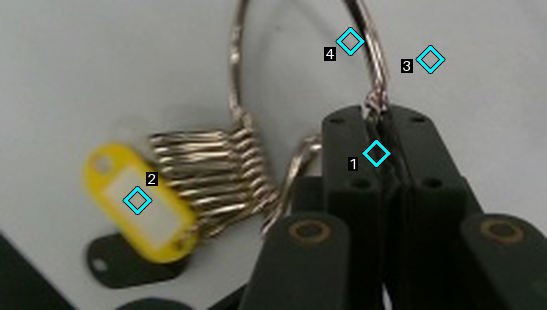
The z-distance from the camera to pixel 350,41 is 17 cm.
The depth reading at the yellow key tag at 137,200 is 19 cm.
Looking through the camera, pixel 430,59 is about 16 cm away.
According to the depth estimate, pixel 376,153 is 11 cm from the camera.
